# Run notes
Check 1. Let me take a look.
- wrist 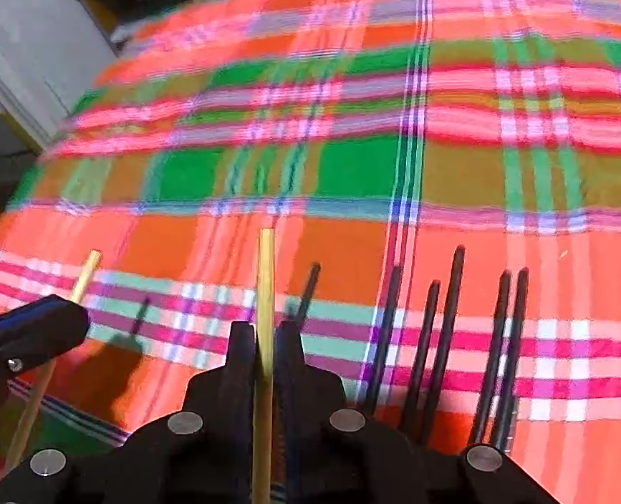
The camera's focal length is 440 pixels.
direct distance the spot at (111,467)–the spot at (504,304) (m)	0.161
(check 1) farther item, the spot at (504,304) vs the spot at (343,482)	spot at (504,304)
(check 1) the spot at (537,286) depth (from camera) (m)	0.174
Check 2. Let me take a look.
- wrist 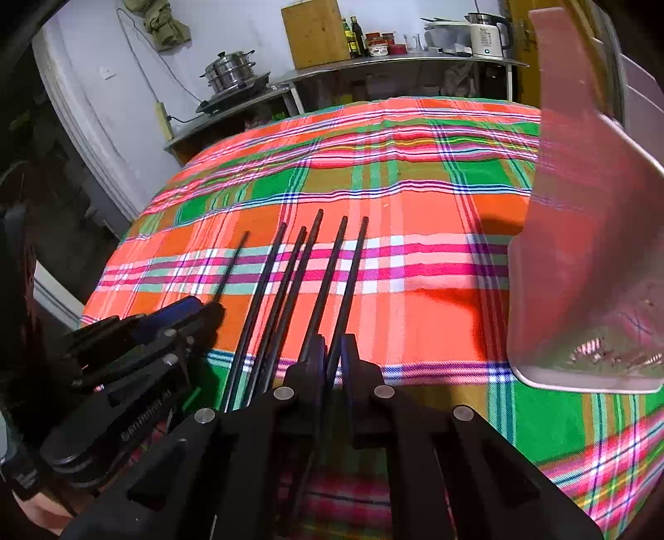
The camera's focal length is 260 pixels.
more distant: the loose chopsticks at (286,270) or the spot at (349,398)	loose chopsticks at (286,270)
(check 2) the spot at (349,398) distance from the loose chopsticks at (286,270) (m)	0.106
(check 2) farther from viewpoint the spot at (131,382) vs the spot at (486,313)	spot at (486,313)
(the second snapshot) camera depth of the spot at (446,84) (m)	0.955
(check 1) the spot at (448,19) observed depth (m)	0.300
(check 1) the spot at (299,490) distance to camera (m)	0.066
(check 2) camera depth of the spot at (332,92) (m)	1.097
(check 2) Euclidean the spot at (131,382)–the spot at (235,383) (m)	0.065
